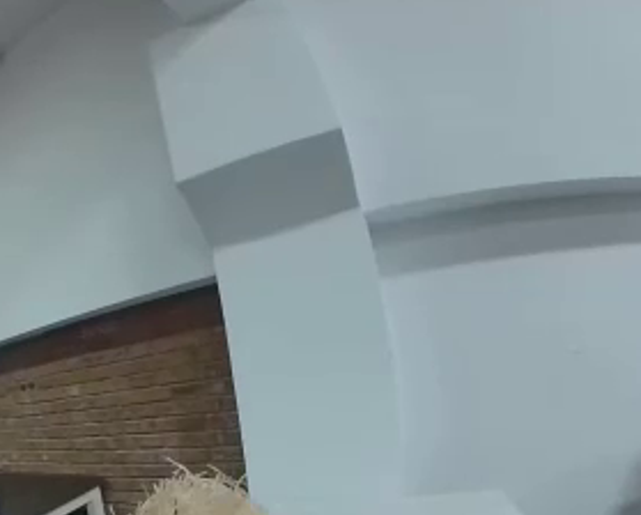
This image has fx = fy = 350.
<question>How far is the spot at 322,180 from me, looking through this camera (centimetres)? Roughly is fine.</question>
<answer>87 centimetres</answer>
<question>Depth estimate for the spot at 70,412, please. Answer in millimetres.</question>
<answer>1018 millimetres</answer>
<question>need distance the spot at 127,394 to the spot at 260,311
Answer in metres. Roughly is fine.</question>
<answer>0.63 metres</answer>
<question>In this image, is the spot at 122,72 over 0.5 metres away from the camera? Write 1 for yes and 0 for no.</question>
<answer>1</answer>
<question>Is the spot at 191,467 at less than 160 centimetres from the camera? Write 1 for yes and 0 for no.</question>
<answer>1</answer>
